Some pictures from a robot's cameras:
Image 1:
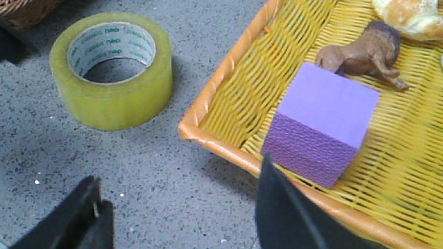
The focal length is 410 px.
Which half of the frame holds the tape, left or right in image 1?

Left

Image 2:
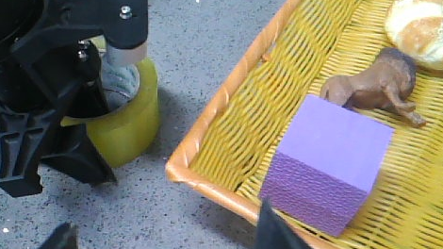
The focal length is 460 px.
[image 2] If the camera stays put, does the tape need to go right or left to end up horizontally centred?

Right

